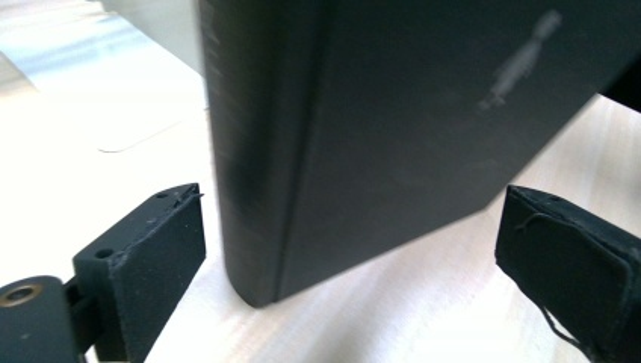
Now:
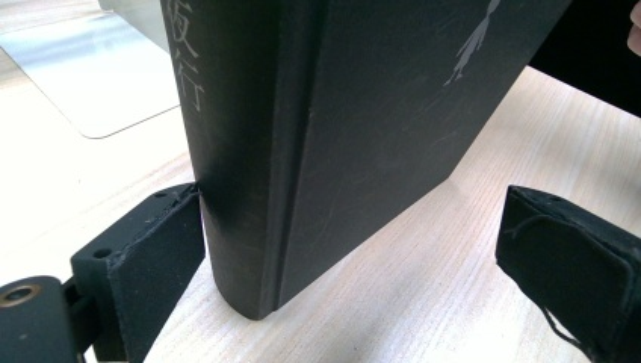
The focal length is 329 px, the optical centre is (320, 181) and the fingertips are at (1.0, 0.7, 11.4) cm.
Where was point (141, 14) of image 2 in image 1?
[147, 15]
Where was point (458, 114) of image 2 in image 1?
[499, 141]
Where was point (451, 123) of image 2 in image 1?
[488, 150]
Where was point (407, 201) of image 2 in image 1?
[432, 224]
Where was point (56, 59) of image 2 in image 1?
[61, 66]
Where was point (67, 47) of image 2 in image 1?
[71, 53]
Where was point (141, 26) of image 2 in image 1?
[147, 28]
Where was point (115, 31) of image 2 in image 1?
[120, 34]
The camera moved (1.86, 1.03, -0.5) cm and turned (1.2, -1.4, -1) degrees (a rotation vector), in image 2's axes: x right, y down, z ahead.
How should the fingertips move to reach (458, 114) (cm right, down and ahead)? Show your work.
In image 1: (499, 141)
Lens distortion: small
With the camera's turn undone = (499, 141) rotated by (-1.2, 1.4, 1) degrees = (510, 151)
Shift in x = 510 - 458 = 52 px
Pixels from centre = 510 - 320 = 190 px
Depth = (focal length * move right - pixels from centre * move ahead) / shift = (329 * 1.86 - 190 * (-0.5)) / 52 = (611.94 - (-95)) / 52 = 706.94 / 52 = 13.6 cm
Right of the camera = (x - centre x) * depth / focal length = (458 - 320) * 13.6 / 329 = 5.7 cm
Down from the camera = (y - centre y) * depth / focal length = (114 - 181) * 13.6 / 329 = -2.8 cm
From the fingertips = (right, down, depth) - fingertips = (5.7, -2.8, 13.6) - (1.0, 0.7, 11.4) = (4.7, -3.5, 2.2) cm
Between the fingers? no
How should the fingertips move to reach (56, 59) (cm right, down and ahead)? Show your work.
In image 1: (61, 66)
Lens distortion: small
With the camera's turn undone = (61, 66) rotated by (-1.2, 1.4, 1) degrees = (77, 71)
Shift in x = 77 - 56 = 21 px
Pixels from centre = 77 - 320 = -243 px
Depth = (focal length * move right - pixels from centre * move ahead) / shift = (329 * 1.86 - (-243) * (-0.5)) / 21 = (611.94 - 121.5) / 21 = 490.44 / 21 = 23.4 cm
Right of the camera ≈ -19.0 cm
Down from the camera ≈ -8.7 cm
From the fingertips = (right, down, depth) - fingertips = (-19.0, -8.7, 23.4) - (1.0, 0.7, 11.4) = (-20.0, -9.4, 12.0) cm
Between the fingers? no
